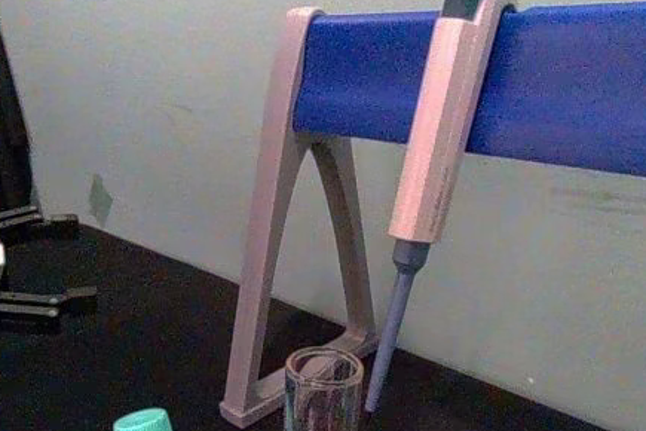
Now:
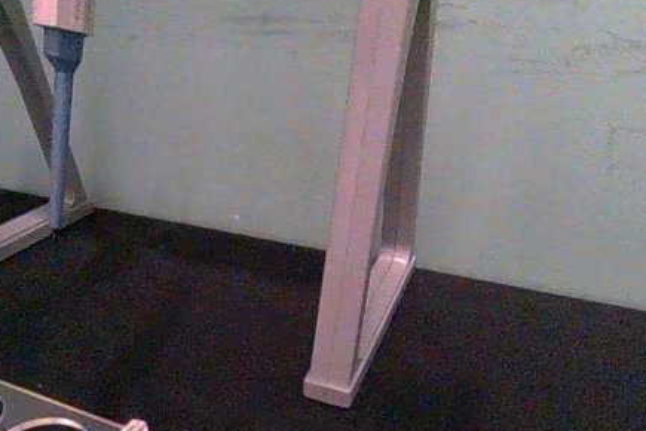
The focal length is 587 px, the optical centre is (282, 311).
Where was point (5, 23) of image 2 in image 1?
[338, 189]
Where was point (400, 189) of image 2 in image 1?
out of view
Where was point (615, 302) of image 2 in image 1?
out of view
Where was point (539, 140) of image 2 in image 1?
out of view
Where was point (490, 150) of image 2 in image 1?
out of view
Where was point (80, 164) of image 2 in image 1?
[374, 300]
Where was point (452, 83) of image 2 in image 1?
out of view
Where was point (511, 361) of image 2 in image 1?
out of view
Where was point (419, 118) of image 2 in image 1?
out of view
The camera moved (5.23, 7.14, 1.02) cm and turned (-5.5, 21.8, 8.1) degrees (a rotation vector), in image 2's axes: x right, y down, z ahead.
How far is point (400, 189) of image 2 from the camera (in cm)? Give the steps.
In image 1: out of view, so can't triangulate
Depth by eye ≈ 37.6 cm
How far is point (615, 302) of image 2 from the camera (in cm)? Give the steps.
In image 1: out of view, so can't triangulate
Depth by eye ≈ 39.9 cm
